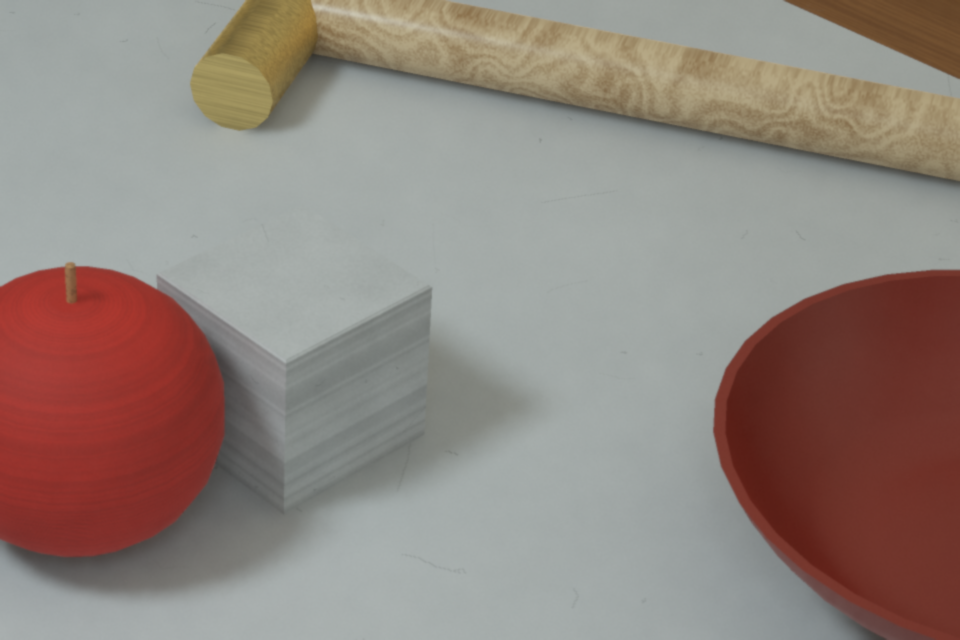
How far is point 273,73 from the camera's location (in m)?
0.786

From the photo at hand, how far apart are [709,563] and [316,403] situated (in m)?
0.106

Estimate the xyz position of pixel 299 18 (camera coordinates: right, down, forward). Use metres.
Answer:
(-0.057, -0.095, 0.809)

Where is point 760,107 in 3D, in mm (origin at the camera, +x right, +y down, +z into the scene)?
(86, -65, 790)

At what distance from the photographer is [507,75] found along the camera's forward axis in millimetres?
808

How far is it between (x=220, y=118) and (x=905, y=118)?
0.687 feet

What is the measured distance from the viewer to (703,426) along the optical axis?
68.9 cm

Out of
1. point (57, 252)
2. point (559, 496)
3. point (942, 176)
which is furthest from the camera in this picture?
point (942, 176)

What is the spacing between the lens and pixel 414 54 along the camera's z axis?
2.667ft

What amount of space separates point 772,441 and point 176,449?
15.4 cm

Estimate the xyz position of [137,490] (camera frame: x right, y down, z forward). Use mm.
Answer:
(-80, 40, 601)

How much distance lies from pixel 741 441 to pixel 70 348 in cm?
16.8

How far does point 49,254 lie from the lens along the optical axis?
0.737 metres

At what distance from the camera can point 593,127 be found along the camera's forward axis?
809 mm

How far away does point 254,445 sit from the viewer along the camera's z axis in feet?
2.121

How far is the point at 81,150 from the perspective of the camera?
0.782m

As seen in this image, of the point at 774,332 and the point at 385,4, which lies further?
the point at 385,4

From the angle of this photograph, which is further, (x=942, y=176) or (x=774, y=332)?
(x=942, y=176)

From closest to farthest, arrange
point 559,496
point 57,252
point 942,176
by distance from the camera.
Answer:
1. point 559,496
2. point 57,252
3. point 942,176

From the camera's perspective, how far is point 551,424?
0.686m

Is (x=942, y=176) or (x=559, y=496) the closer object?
(x=559, y=496)

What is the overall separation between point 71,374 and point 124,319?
20mm

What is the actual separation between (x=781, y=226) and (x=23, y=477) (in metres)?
0.270
